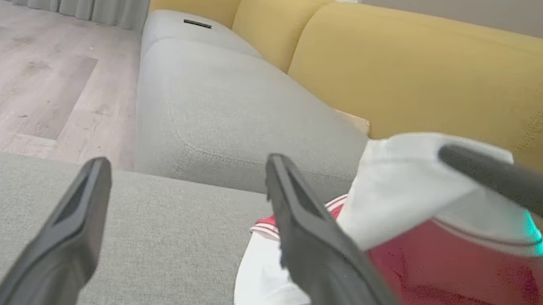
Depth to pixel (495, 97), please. 85.5 cm.
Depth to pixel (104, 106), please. 157.4 cm.
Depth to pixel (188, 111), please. 81.5 cm.
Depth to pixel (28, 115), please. 127.4 cm.
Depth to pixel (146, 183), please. 45.6 cm.
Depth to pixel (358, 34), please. 135.4 cm.
